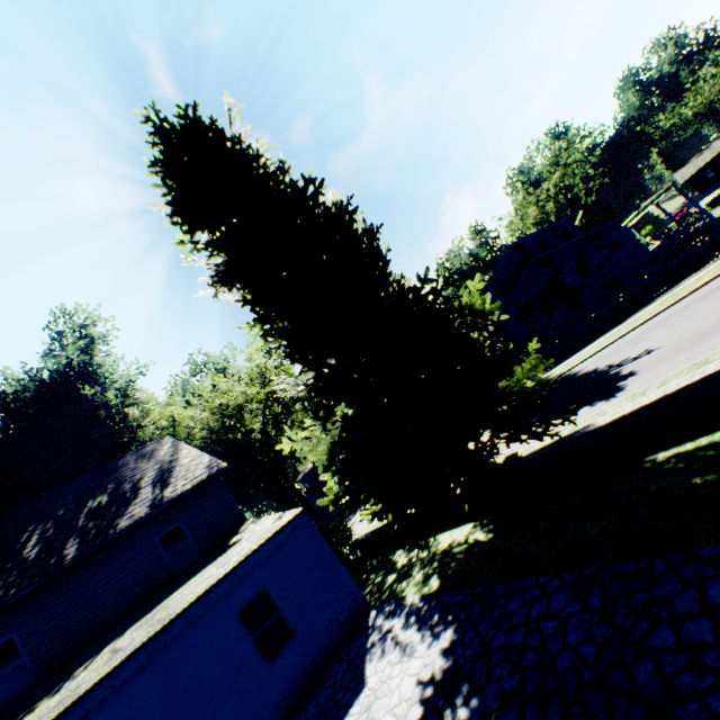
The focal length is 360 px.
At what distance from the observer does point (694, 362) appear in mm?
8992

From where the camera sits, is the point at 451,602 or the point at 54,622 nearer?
the point at 451,602

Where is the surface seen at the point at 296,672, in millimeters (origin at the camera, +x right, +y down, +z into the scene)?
(-1617, 7940, 9156)

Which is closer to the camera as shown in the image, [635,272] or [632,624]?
[632,624]

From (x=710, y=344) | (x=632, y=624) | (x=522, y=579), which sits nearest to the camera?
(x=632, y=624)

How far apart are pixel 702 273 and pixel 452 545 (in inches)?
666

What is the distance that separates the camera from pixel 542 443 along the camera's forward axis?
11.9 meters

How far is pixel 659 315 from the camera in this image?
52.2 ft

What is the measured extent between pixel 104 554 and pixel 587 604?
14661mm

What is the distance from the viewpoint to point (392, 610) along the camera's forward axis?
9.43 meters

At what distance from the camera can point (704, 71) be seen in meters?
78.3

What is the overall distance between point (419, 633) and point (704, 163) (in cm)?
8317

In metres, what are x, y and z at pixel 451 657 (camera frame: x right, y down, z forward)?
(1.56, 5.08, 6.14)

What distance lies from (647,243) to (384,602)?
46.2m

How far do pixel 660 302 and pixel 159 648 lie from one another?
2322 centimetres

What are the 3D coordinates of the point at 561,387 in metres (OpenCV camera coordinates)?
(9.70, 1.32, 17.30)

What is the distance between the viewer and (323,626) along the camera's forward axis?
393 inches

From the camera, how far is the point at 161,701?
7836 mm

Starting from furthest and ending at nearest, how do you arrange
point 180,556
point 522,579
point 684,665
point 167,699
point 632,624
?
point 180,556 → point 167,699 → point 522,579 → point 632,624 → point 684,665

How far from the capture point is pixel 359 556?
16.4 m

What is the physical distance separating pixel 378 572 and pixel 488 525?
17.8ft

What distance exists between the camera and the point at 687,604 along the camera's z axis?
405cm

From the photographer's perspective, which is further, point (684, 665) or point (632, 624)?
point (632, 624)
